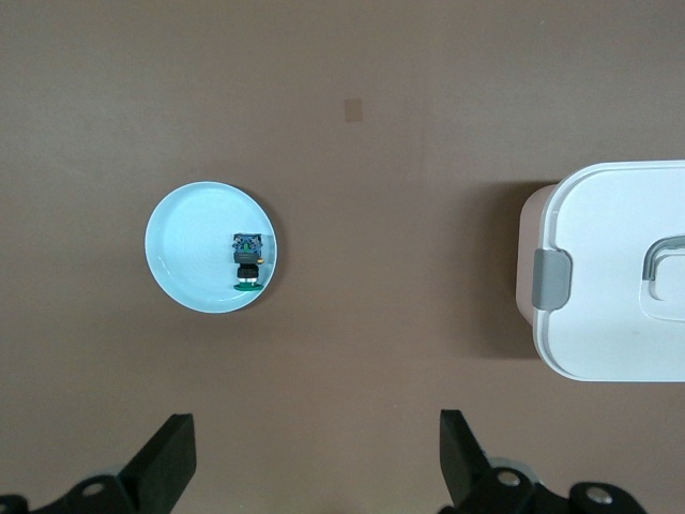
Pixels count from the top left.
how wide is the blue plate, more than 270 millimetres?
1. Yes 2. No
-> 2
Please compare the box and the blue plate and say which is nearer to the camera.
1. the blue plate 2. the box
-> 2
Could you tell me how far apart the box near x=610, y=278 and the blue plate near x=187, y=252 really are?
1. 531 millimetres 2. 1139 millimetres
-> 1
